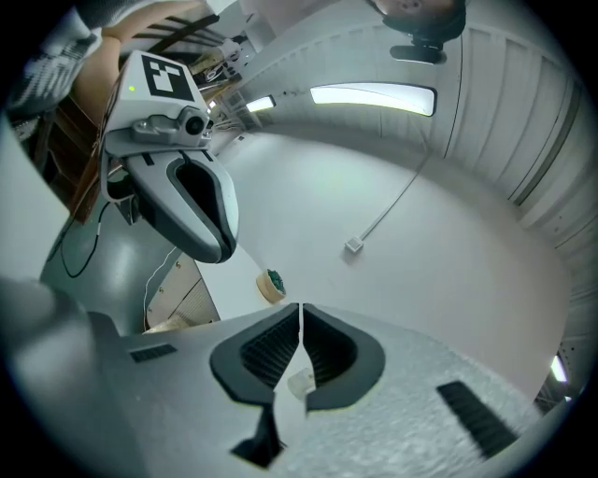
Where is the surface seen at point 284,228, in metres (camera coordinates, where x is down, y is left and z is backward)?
(-0.074, 0.125, -1.175)

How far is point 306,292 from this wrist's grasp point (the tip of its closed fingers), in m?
0.809

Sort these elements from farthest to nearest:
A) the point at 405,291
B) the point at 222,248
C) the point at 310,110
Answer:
the point at 310,110 → the point at 405,291 → the point at 222,248

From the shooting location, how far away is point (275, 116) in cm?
255.7

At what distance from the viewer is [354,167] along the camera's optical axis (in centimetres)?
120.0

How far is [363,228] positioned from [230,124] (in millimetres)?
5407

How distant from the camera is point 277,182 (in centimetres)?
155.0

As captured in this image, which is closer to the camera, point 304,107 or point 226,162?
point 304,107

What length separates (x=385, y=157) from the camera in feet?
3.656

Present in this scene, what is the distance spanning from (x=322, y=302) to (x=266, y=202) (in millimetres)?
1116

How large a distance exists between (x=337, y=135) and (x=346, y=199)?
1158 mm

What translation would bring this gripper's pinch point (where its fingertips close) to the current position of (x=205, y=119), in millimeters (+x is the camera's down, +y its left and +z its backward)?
(-161, 80, 14)

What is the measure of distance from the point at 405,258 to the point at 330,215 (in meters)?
0.600

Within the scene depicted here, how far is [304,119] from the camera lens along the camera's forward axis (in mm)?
2049

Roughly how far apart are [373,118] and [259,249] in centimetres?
184.0

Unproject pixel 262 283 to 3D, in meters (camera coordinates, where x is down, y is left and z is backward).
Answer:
(0.269, 0.216, -0.781)

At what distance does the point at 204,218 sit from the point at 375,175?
1.323m

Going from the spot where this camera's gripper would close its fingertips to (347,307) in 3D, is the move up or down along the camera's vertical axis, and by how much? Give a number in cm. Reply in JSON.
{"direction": "down", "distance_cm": 34.6}

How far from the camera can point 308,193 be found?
4.134ft

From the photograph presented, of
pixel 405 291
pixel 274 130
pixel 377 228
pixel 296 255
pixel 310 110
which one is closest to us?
pixel 405 291

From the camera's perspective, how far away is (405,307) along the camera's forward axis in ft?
1.973

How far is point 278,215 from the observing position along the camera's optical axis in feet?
4.188

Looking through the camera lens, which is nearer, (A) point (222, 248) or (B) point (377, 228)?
(A) point (222, 248)

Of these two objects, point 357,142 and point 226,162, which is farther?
point 226,162

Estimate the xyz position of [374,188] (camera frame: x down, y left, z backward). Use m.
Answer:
(-0.391, -0.596, -1.015)

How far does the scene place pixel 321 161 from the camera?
1.430 meters

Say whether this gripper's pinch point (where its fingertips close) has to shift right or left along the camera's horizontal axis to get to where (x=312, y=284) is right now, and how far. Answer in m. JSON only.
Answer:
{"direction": "right", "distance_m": 0.090}
